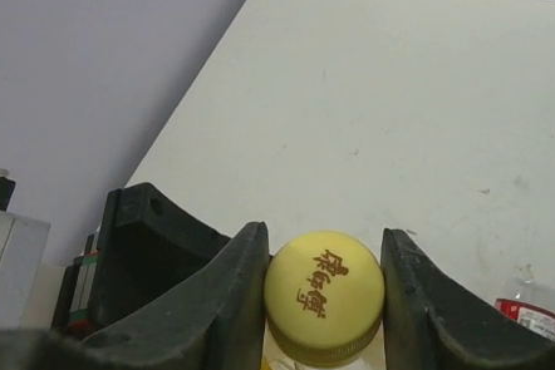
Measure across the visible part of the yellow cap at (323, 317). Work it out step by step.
True size: about 3.2 cm
Endpoints: (323, 231), (323, 365)
Size in the image = 365 - 231 = 134 px
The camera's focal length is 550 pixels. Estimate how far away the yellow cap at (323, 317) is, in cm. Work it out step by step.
Distance = focal length * true size / size in the image = 550 * 3.2 / 134 = 13.1 cm
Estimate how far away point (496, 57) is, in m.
0.67
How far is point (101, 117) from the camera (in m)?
0.69
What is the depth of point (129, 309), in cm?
20.3
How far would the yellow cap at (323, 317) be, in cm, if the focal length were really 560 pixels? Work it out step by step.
Distance = focal length * true size / size in the image = 560 * 3.2 / 134 = 13.4 cm
